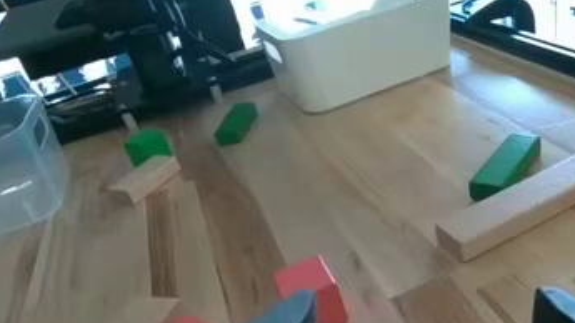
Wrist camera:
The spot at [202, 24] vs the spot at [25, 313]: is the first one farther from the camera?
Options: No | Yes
Yes
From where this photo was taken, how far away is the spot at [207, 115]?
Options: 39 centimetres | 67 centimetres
67 centimetres
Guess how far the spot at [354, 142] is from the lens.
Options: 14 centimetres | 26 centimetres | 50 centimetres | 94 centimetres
50 centimetres
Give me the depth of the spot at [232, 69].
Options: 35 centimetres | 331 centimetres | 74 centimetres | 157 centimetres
74 centimetres
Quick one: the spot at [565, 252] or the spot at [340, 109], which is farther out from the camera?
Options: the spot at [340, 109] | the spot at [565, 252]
the spot at [340, 109]
